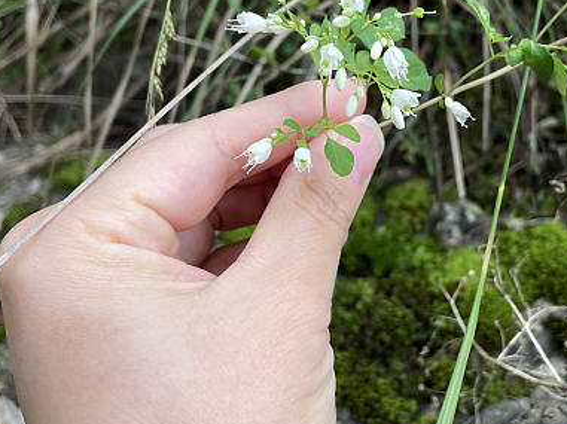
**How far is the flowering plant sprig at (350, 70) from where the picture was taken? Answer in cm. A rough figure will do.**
roughly 24 cm

